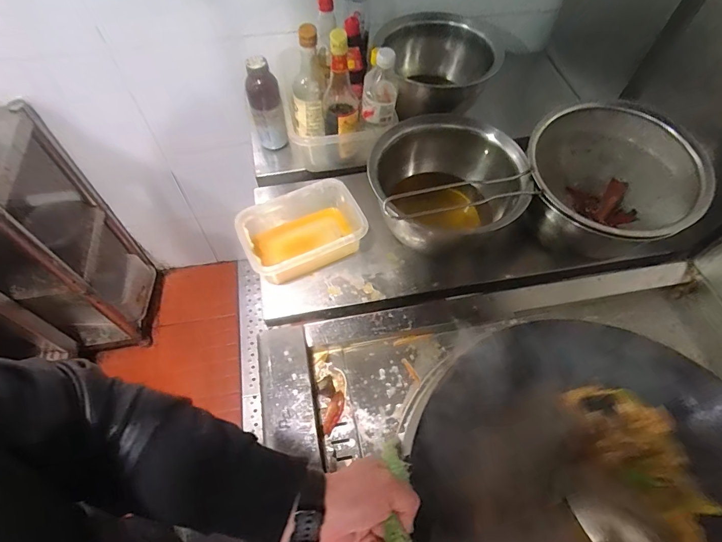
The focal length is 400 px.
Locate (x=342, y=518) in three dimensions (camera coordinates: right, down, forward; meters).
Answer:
(-0.015, 0.208, 0.330)

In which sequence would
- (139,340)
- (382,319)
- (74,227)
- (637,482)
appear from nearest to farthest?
(637,482) < (382,319) < (74,227) < (139,340)

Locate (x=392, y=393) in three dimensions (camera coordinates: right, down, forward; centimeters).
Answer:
(5.3, 20.4, 66.3)

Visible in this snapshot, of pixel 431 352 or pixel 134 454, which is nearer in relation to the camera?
pixel 134 454

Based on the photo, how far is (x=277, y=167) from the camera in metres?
0.87

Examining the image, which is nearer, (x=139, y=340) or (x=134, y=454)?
(x=134, y=454)

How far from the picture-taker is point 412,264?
74.9 centimetres

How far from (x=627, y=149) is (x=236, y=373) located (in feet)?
4.30

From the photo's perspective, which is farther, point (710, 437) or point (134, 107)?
point (134, 107)

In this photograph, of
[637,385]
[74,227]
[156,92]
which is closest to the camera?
[637,385]

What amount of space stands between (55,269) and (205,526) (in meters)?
0.98

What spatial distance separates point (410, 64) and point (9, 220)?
97.9 cm

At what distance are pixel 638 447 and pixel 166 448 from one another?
1.584 feet

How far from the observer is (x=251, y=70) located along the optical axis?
29.64 inches

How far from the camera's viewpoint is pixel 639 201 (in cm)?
70.4

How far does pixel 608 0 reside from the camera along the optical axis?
950 mm

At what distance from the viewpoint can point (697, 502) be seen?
391mm

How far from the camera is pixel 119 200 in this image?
132.7cm

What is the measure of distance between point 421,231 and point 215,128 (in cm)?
76.1

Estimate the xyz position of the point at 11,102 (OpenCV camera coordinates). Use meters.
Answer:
(-0.831, -0.401, 0.945)

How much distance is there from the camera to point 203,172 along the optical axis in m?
1.30

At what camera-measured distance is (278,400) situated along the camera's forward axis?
0.60 m

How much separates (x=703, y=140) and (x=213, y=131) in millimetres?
1135
